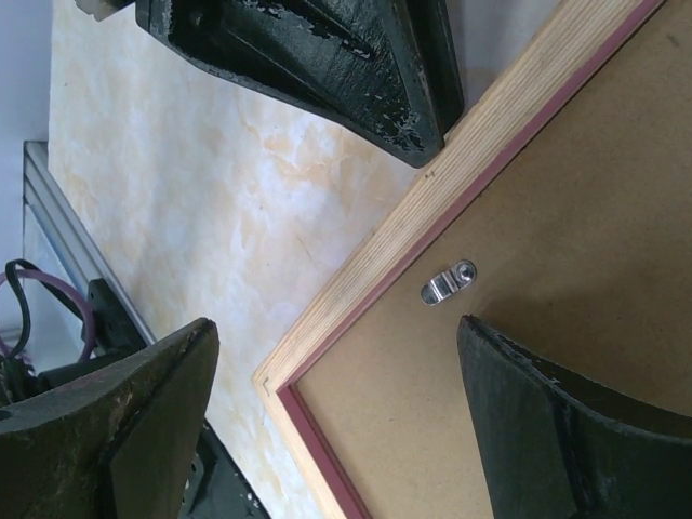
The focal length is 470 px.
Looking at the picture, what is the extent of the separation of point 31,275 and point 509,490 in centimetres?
37.6

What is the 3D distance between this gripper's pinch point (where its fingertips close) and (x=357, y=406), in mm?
60

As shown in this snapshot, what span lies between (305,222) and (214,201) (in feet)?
0.25

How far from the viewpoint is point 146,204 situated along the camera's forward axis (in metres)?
0.32

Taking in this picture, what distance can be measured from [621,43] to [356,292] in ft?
0.35

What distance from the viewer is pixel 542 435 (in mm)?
87

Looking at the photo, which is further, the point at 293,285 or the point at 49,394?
the point at 293,285

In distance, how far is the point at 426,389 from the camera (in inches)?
6.57

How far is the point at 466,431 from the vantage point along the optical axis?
0.517ft

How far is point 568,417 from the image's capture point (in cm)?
7.7

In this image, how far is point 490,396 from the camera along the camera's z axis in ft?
0.39

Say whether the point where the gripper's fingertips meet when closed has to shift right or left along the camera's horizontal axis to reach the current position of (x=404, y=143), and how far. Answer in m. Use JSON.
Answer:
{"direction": "right", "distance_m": 0.019}

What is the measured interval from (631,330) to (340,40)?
10.3 centimetres

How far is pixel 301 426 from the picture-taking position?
210mm

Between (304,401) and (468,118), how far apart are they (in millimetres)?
147

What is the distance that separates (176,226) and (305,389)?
14.5 cm

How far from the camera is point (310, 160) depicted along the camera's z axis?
20.4cm

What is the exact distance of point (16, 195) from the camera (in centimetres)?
52.4

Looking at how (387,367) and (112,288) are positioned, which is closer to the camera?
(387,367)

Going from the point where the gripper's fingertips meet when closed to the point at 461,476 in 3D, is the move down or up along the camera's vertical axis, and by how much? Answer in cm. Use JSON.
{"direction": "down", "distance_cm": 5.5}

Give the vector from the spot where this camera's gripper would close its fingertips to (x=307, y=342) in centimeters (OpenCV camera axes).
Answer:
(-1.3, 1.3, 4.4)

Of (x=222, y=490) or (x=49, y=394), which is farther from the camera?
(x=222, y=490)

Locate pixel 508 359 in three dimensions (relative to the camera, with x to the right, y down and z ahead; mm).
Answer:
(37, 23, 106)

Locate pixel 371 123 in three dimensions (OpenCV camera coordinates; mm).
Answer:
(7, -38, 130)

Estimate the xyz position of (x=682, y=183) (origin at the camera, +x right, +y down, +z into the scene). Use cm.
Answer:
(7.8, -1.8, 10.6)

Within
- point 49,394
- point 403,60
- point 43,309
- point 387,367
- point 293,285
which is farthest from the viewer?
point 43,309

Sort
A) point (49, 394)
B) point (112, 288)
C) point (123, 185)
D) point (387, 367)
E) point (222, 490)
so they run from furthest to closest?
point (112, 288), point (123, 185), point (222, 490), point (387, 367), point (49, 394)
